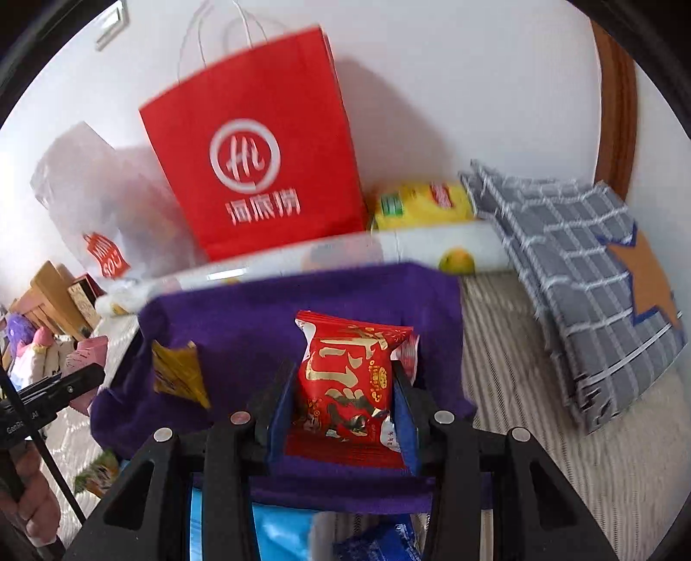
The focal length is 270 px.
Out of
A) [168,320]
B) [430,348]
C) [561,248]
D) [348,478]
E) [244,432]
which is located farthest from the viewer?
[168,320]

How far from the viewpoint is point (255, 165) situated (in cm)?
24.6

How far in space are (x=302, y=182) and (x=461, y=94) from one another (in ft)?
0.841

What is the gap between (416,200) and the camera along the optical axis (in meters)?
0.313

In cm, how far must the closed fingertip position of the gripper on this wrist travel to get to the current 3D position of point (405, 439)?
5.6

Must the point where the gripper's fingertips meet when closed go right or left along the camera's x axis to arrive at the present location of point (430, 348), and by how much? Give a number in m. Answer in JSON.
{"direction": "right", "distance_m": 0.063}

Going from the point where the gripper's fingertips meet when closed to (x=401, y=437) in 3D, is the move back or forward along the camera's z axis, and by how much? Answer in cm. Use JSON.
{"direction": "back", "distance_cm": 4.7}

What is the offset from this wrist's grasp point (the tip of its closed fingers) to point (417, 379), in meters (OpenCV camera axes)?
(0.054, 0.021, 0.051)

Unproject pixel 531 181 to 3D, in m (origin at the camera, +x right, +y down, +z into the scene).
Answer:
(0.264, -0.164, 0.272)

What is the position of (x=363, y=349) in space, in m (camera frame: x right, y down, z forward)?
(0.009, 0.020, 0.105)

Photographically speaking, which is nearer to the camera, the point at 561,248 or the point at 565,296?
the point at 565,296

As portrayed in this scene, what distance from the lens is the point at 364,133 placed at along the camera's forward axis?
12.31 inches

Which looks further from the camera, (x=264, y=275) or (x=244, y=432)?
(x=264, y=275)

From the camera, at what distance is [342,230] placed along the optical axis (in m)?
0.298

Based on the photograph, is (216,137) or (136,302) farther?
(136,302)

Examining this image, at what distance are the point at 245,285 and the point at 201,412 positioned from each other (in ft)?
0.463

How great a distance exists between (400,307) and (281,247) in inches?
6.55

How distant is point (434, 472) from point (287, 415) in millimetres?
55

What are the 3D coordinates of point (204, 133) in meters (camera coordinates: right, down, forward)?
(-0.148, -0.178, 0.217)

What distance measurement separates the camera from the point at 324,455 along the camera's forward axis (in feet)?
0.314

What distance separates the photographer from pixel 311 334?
0.365 feet

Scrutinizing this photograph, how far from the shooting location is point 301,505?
0.110m

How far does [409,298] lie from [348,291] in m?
0.060

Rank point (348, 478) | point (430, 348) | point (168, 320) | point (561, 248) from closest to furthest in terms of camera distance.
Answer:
point (348, 478), point (430, 348), point (561, 248), point (168, 320)

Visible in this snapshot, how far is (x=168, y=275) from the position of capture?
33.2 centimetres

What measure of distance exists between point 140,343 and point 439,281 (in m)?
0.341

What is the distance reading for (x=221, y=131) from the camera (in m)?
0.216
